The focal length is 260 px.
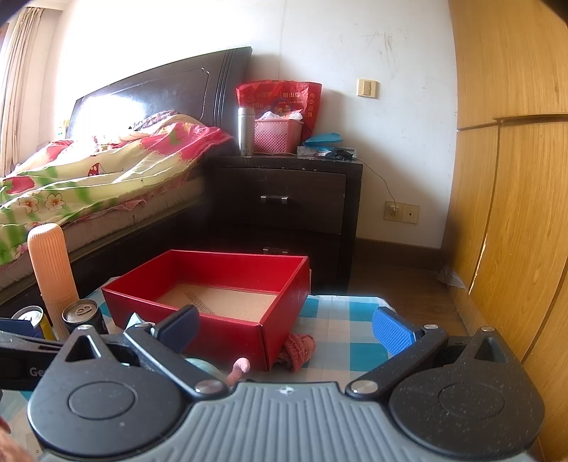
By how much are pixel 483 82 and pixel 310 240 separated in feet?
2.89

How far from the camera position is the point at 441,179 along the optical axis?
3.449 feet

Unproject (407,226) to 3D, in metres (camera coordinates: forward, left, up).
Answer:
(1.179, -0.580, 0.099)

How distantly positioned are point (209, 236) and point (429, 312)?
2.915 feet

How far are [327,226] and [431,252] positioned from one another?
0.67 metres

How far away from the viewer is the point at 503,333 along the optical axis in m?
0.50

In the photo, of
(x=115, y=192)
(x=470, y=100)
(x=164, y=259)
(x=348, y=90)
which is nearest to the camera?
(x=164, y=259)

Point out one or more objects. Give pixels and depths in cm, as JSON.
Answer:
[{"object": "box", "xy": [231, 337], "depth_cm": 26.9}, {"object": "checked tablecloth", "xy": [348, 326], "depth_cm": 40.2}]

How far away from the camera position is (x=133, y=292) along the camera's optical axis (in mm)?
403

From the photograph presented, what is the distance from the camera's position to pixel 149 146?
820 millimetres

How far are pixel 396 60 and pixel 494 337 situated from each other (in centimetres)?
130.2

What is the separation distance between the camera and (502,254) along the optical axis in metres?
0.57

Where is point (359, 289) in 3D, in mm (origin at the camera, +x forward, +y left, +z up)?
(1028, -292, -168)

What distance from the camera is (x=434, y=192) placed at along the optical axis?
108.3cm

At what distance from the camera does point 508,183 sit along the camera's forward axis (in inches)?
21.60

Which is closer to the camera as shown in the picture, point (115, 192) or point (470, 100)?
point (115, 192)

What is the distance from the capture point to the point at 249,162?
86.2cm

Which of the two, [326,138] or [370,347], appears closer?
[370,347]
